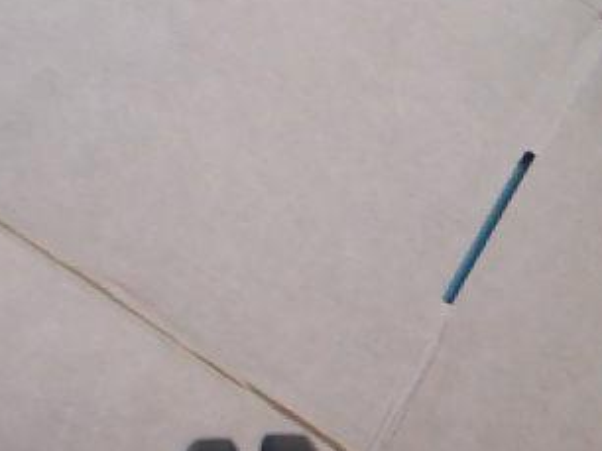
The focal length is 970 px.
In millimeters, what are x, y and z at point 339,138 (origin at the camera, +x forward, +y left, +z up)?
(309, -12, 27)

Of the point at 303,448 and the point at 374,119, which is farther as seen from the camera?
the point at 374,119

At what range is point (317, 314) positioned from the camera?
28.9cm

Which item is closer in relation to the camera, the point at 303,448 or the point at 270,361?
the point at 303,448

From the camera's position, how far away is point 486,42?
1.098 feet

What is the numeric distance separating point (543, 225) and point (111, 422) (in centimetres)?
15.2

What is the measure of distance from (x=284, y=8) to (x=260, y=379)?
121 millimetres

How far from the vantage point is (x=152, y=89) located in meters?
0.295

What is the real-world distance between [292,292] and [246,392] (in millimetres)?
33

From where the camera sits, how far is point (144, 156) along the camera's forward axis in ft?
0.946

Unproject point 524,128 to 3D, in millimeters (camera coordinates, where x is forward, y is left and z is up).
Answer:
(329, -74, 32)

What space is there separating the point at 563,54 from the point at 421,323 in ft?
0.368

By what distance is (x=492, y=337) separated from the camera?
0.996 feet

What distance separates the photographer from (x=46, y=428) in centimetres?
25.6

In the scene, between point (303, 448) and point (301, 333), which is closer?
point (303, 448)

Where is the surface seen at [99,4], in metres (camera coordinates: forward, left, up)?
(0.299, 0.062, 0.068)

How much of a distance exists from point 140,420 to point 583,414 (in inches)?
5.39

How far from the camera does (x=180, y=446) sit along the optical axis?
26.6 centimetres

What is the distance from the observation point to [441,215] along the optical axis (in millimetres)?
311

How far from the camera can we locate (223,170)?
0.965ft

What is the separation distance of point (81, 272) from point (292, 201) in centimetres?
6.8
